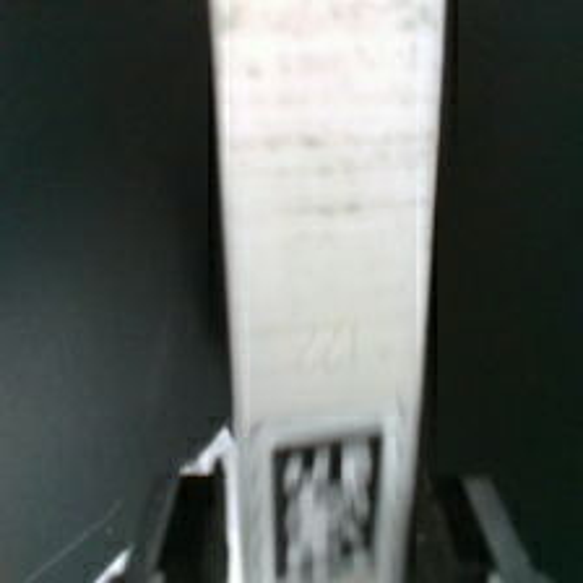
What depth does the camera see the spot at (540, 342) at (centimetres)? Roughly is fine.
12 centimetres.

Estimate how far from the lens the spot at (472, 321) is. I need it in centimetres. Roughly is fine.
11 centimetres.

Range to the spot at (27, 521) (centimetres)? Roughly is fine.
9 centimetres.

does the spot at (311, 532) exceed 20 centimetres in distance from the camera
No.

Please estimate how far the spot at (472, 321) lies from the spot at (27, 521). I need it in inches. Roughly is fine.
5 inches.

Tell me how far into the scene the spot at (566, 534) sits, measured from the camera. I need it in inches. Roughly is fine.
6 inches.

